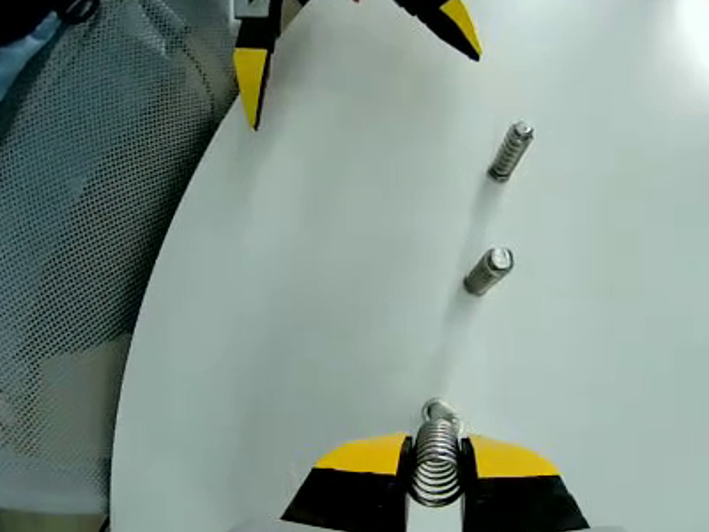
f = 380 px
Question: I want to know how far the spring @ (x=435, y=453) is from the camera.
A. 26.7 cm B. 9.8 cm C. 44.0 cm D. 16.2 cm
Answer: B. 9.8 cm

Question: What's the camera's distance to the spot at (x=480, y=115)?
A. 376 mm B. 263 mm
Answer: B. 263 mm

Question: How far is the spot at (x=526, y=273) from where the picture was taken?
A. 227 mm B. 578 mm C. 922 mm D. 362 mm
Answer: A. 227 mm

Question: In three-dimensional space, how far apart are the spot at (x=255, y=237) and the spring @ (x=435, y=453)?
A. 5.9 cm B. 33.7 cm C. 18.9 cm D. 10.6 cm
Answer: C. 18.9 cm

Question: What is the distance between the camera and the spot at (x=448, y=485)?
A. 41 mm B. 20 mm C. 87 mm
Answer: C. 87 mm

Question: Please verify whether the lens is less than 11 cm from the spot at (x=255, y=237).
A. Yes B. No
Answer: B. No

